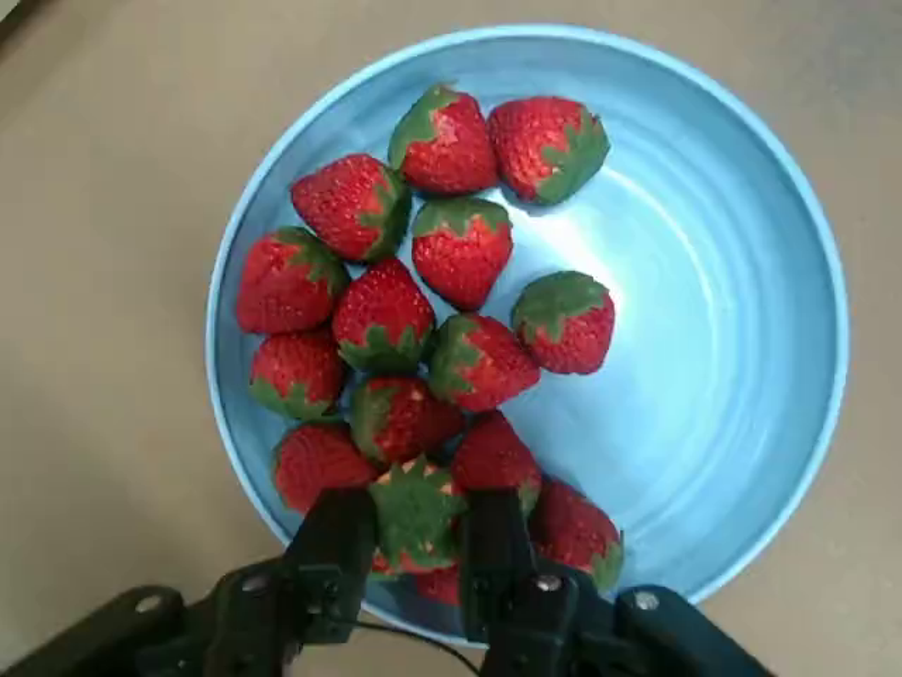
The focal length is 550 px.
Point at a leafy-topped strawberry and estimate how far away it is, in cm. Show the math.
Location: (440, 147)
Edges: (424, 94), (451, 193)
Size in pixels = √((451 − 424)² + (193 − 94)²) = 103 px
Real size ≈ 2.9 cm
Distance from the camera = focal length × real size / size in pixels = 550 × 2.9 / 103 = 15.5 cm
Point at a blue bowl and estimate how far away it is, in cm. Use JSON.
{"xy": [696, 436], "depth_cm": 19.0}
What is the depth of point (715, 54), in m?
0.17
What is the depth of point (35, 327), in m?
0.20
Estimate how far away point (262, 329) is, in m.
0.17
